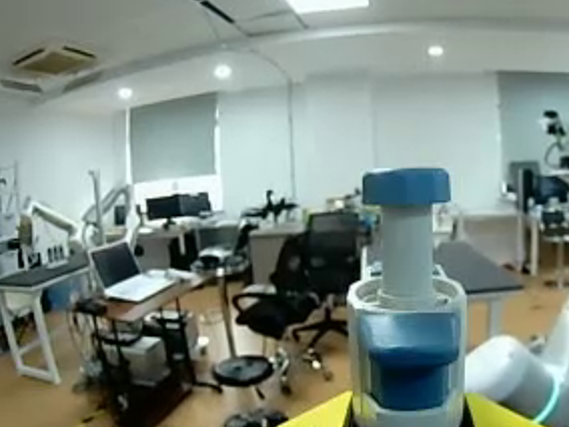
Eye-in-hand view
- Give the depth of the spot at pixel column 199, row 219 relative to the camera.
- about 5.67 m
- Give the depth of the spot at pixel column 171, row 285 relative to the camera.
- about 2.27 m
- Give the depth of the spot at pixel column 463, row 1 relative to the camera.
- about 2.87 m
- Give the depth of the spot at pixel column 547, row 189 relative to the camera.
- about 4.41 m
